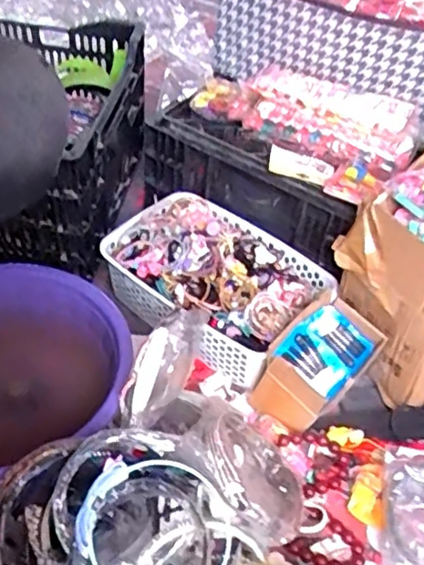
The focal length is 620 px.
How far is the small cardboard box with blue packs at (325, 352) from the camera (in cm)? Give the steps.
Edge pixels: (355, 310), (266, 415)
Real size ~ 17.0 cm
Apparent size = sqrt((355 - 266)**2 + (415 - 310)**2) = 138 px
Distance = focal length * real size / apparent size = 620 * 17.0 / 138 = 76.4 cm
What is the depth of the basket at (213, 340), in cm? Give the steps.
Edge pixels: (99, 244), (265, 359)
Real size ~ 28.0 cm
Apparent size = sqrt((265 - 99)**2 + (359 - 244)**2) = 202 px
Distance = focal length * real size / apparent size = 620 * 28.0 / 202 = 85.9 cm
